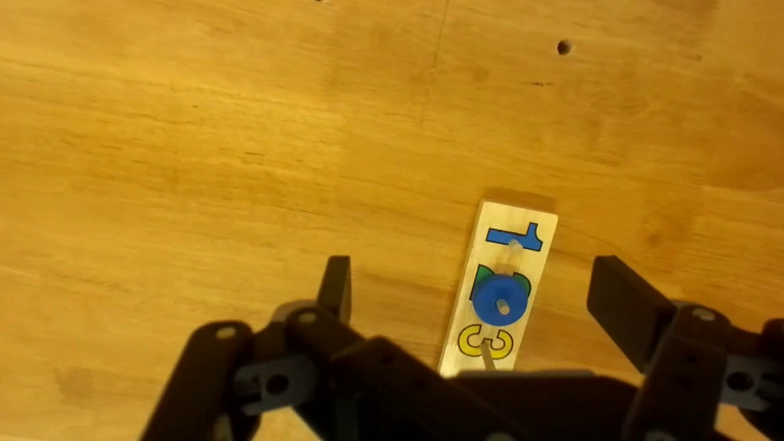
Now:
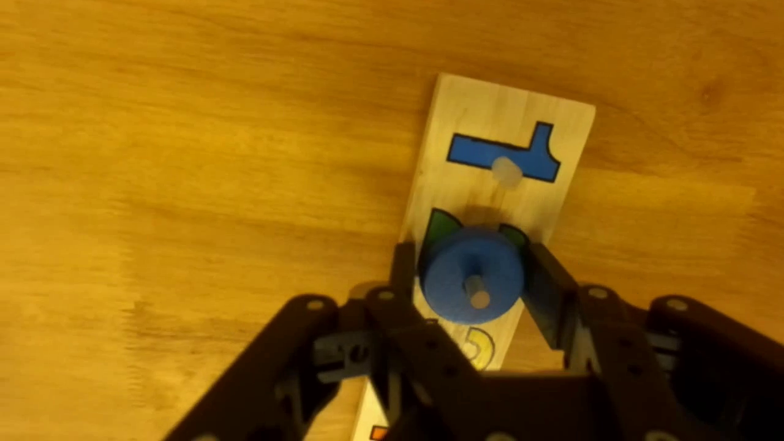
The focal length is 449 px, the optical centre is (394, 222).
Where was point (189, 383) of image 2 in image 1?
hidden
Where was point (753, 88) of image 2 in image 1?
[675, 238]
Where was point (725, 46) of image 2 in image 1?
[659, 218]
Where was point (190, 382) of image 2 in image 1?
hidden
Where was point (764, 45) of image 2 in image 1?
[678, 219]
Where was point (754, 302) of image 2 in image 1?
hidden
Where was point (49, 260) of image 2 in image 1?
hidden
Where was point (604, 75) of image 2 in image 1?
[601, 227]
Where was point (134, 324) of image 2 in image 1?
hidden
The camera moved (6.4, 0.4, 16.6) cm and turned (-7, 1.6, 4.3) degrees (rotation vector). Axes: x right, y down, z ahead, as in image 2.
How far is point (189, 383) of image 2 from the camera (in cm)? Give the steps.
Match in image 1: hidden, so can't triangulate
Estimated depth ≈ 19.6 cm
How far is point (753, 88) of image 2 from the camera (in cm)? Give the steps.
Match in image 1: (675, 238)
Lens distortion: small
Without the rotation = (675, 238) rotated by (7, -1.6, -4.3) degrees = (658, 163)
Shift in x = 658 - 753 = -95 px
Pixels from centre = 658 - 394 = 264 px
Depth = (focal length * move right - pixels from centre * move ahead) / shift = (449 * 6.4 - 264 * 16.6) / (-95) = (2873.6 - 4382.4) / (-95) = -1508.8 / (-95) = 15.9 cm
